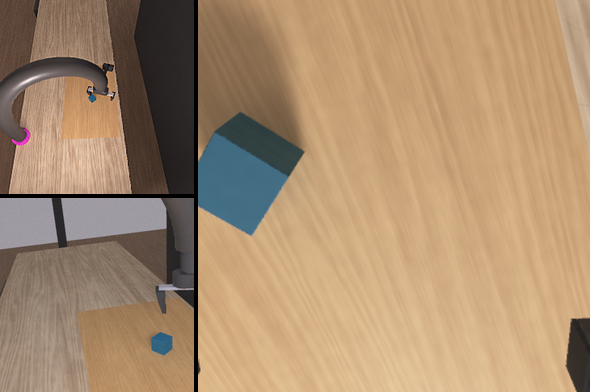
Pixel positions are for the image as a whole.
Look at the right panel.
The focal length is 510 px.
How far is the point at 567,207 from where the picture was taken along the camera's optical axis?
8.98 inches

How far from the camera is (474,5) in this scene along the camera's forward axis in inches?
7.75

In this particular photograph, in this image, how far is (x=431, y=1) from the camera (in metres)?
0.197

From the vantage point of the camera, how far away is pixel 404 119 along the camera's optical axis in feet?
0.706

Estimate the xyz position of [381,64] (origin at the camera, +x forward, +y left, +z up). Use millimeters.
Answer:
(207, 5, 53)

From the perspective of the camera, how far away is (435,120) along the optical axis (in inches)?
8.46

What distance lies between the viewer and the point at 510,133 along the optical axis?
0.216 meters

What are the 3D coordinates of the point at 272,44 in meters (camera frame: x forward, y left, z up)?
(0.205, 0.048, 0.060)

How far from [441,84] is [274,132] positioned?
0.073m

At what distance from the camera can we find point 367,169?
224 mm

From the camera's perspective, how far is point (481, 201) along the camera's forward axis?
228 millimetres

